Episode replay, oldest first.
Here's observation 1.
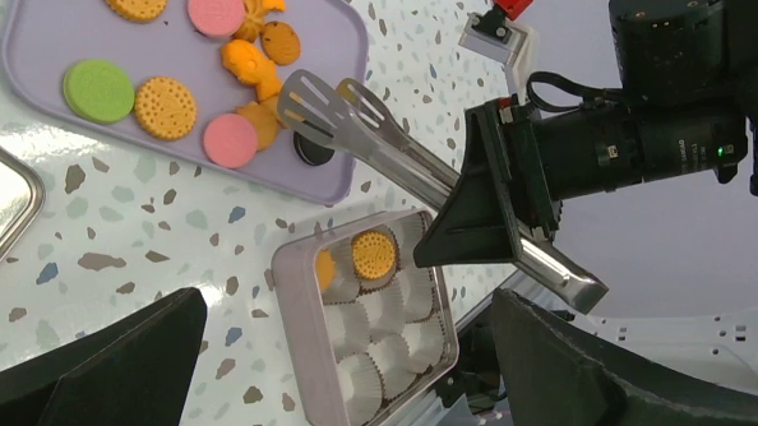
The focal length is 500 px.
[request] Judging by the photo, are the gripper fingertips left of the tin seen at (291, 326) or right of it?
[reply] right
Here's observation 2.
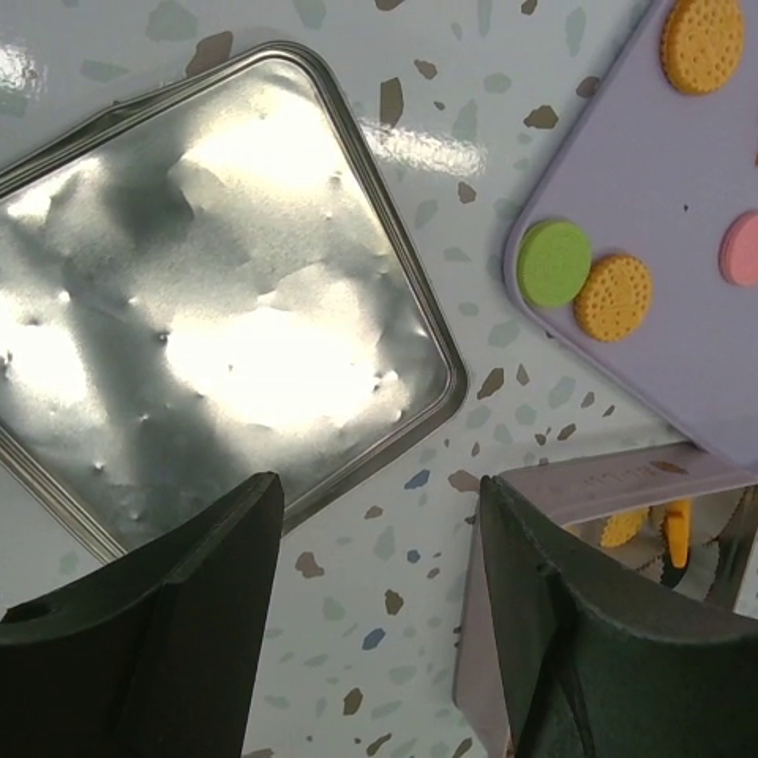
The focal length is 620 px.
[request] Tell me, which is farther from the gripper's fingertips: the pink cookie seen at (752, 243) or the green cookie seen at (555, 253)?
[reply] pink cookie
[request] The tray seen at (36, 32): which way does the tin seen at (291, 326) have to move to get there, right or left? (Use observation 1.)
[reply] left
